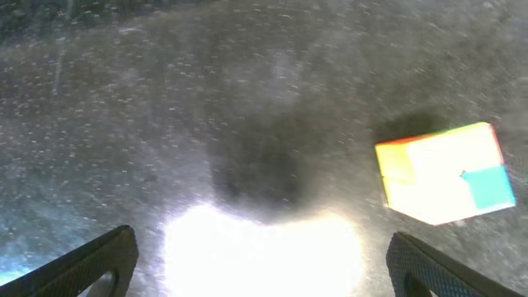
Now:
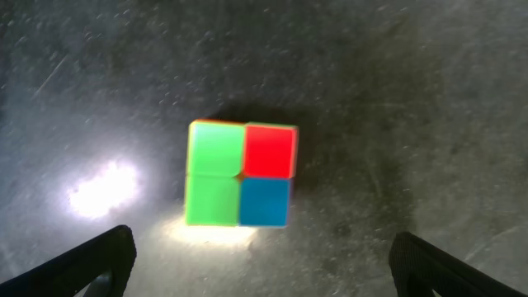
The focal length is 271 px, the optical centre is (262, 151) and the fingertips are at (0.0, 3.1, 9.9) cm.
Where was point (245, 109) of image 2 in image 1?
[406, 124]
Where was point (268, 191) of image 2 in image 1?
[489, 177]
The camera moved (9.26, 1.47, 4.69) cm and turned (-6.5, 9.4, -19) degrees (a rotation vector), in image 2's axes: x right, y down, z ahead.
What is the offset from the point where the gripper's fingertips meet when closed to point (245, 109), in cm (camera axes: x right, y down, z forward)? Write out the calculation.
Match in image 1: (406, 124)
Lens distortion: small
With the camera's turn undone = (406, 124) rotated by (6.5, -9.4, 19) degrees = (360, 135)
Parallax in x = 360 − 245 = 115 px
Pixels from centre = 360 − 262 = 98 px
Depth = (focal length × move right − pixels from centre × move ahead) / parallax = (271 × 9.26 − 98 × 4.69) / 115 = (2509.46 − 459.62) / 115 = 2049.84 / 115 = 17.8 cm
Right of the camera = (x − centre x) × depth / focal length = (245 − 262) × 17.8 / 271 = -1.1 cm
Down from the camera = (y − centre y) × depth / focal length = (109 − 151) × 17.8 / 271 = -2.8 cm
Offset = (right, down, depth) − fingertips = (-1.1, -2.8, 17.8) − (0.0, 3.1, 9.9) = (-1.1, -5.9, 7.9) cm
Between the fingers? no
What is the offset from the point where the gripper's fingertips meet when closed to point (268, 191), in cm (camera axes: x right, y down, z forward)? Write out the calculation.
Match in image 1: (489, 177)
Lens distortion: small
With the camera's turn undone = (489, 177) rotated by (6.5, -9.4, 19) degrees = (407, 202)
Parallax in x = 407 − 268 = 139 px
Pixels from centre = 407 − 262 = 145 px
Depth = (focal length × move right − pixels from centre × move ahead) / parallax = (271 × 9.26 − 145 × 4.69) / 139 = (2509.46 − 680.05) / 139 = 1829.41 / 139 = 13.2 cm
Right of the camera = (x − centre x) × depth / focal length = (268 − 262) × 13.2 / 271 = 0.3 cm
Down from the camera = (y − centre y) × depth / focal length = (191 − 151) × 13.2 / 271 = 1.9 cm
Offset = (right, down, depth) − fingertips = (0.3, 1.9, 13.2) − (0.0, 3.1, 9.9) = (0.3, -1.2, 3.3) cm
Between the fingers? no
